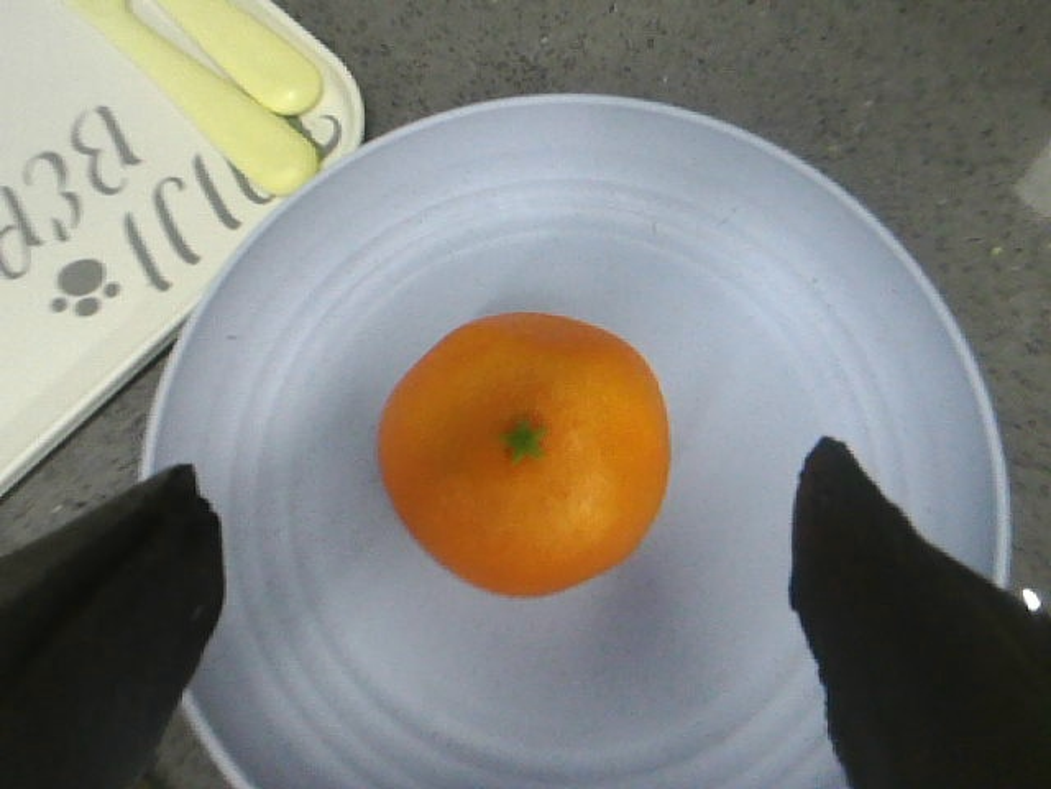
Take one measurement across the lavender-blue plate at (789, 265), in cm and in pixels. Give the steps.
True size ≈ 21.7 cm
Opposite edges: (148, 442), (1000, 442)
Size in pixels = 1000 - 148 = 852 px
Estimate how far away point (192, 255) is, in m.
0.253
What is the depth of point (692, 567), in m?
0.220
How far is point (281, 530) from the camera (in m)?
0.227
